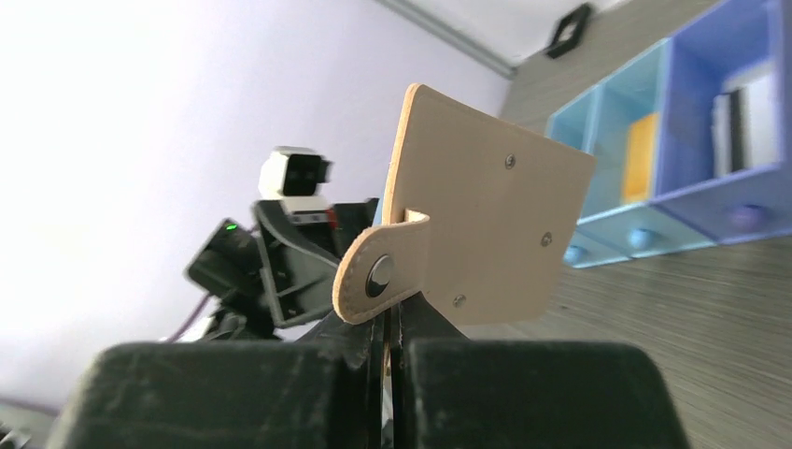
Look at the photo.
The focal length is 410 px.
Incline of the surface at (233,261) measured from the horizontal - 89°
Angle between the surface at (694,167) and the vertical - 1°
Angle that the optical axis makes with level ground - 14°
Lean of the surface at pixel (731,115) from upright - 85°
